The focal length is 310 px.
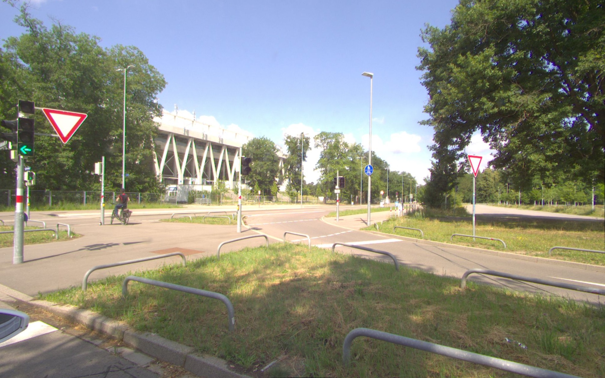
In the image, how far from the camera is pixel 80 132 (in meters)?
7.71

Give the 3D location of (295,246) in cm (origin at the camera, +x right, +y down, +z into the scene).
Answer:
(-22, 140, 871)

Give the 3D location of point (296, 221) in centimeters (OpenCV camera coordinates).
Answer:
(-40, 181, 2162)

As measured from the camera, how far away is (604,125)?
16683 mm

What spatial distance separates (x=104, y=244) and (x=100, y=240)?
106 cm

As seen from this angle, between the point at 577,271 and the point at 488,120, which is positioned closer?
the point at 577,271

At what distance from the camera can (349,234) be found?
13722 millimetres

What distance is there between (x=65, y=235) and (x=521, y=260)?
14.5 meters

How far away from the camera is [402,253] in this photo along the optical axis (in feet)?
29.0

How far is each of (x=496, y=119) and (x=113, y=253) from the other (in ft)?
65.3

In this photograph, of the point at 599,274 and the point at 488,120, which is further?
the point at 488,120

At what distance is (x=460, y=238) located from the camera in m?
11.9

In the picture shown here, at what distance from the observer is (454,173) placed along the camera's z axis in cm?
3183

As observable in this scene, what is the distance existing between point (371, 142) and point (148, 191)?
39.3m

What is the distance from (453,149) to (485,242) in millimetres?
9016

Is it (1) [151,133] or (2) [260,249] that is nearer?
(2) [260,249]

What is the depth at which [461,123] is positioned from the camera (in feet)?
59.9

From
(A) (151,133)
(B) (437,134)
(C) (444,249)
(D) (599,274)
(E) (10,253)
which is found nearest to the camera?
(D) (599,274)

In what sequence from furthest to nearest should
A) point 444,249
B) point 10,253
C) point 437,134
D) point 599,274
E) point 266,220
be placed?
point 266,220 → point 437,134 → point 444,249 → point 10,253 → point 599,274

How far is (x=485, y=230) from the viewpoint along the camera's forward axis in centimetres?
1581

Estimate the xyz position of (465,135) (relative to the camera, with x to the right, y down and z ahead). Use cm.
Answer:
(932, -325, 1769)

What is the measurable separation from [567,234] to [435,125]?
7865 mm

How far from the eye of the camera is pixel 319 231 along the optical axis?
47.8 feet
